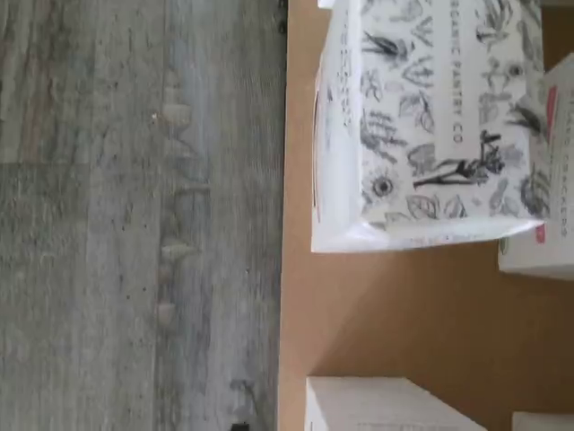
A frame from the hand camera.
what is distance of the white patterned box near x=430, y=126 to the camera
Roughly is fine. about 179 mm
